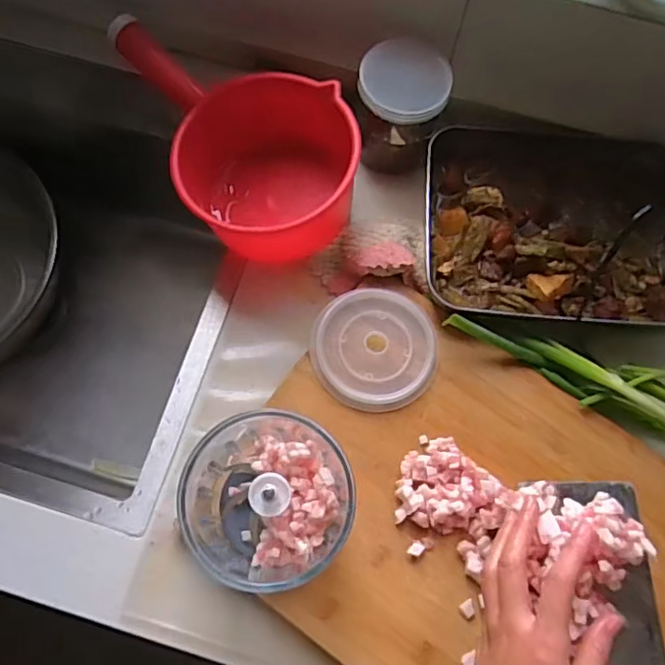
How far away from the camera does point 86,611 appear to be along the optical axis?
0.493m

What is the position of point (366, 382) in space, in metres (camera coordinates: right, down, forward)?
(0.030, 0.045, 0.535)

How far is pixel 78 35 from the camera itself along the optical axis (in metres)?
0.772

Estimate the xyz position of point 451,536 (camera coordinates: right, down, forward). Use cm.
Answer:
(9.9, 17.0, 50.1)

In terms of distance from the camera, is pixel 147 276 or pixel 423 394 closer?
pixel 423 394

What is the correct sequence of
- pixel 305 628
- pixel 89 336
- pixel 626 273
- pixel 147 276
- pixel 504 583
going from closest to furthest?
pixel 504 583 → pixel 305 628 → pixel 626 273 → pixel 89 336 → pixel 147 276

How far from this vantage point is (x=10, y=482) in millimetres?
536

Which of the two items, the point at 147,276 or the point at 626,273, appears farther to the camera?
the point at 147,276

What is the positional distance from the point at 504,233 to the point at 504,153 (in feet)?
0.300

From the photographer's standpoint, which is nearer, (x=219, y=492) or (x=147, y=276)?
(x=219, y=492)

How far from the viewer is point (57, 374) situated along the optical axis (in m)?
0.775

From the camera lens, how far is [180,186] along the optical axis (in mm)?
533

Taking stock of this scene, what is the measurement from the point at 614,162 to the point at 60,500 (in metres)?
0.633

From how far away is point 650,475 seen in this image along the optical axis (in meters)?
0.533

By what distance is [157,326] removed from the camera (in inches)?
34.92

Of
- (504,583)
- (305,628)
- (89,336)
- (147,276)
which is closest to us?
(504,583)

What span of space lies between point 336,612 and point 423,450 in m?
0.150

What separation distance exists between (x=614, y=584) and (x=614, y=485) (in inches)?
2.67

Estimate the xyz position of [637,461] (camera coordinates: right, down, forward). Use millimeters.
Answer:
(273, 115, 535)

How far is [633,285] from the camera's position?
580 millimetres

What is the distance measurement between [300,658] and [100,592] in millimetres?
176

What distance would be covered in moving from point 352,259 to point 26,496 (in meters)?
0.365

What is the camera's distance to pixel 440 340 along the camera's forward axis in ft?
1.806
